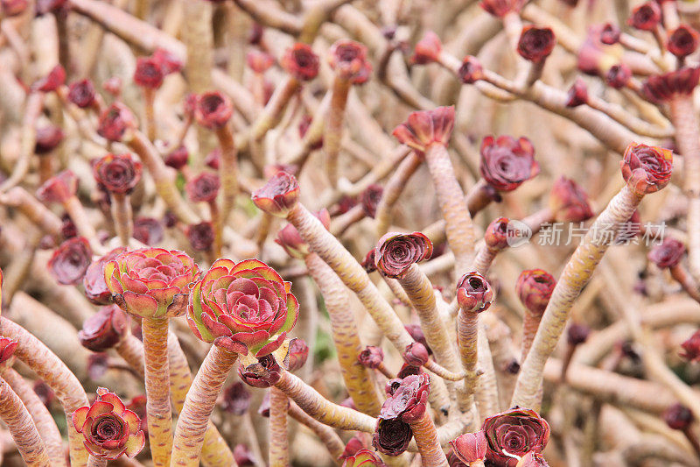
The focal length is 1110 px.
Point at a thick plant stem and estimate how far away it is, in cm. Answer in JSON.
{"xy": [569, 294], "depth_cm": 89.5}
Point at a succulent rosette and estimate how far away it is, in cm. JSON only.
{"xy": [242, 307], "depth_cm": 72.0}
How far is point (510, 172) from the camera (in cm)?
101.2
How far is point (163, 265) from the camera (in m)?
0.760
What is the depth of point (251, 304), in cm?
72.2
